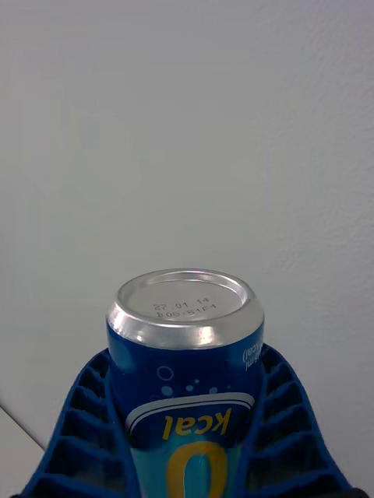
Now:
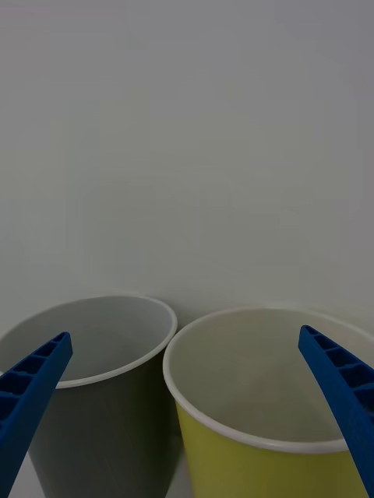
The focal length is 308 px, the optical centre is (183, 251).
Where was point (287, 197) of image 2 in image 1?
out of view
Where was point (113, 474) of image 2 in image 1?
out of view
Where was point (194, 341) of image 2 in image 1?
out of view
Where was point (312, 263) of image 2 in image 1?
out of view
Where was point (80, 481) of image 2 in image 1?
out of view
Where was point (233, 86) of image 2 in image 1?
out of view
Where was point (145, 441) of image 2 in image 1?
out of view
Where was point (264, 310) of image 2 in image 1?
out of view
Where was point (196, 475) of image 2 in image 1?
out of view
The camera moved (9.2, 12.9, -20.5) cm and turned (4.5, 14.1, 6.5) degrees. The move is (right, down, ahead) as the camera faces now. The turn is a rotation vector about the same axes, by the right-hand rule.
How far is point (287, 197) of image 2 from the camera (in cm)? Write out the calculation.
Same point in image 1: out of view, so can't triangulate
Estimated depth ~ 33.1 cm
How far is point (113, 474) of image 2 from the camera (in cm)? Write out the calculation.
Same point in image 1: out of view, so can't triangulate
Estimated depth ~ 31.4 cm
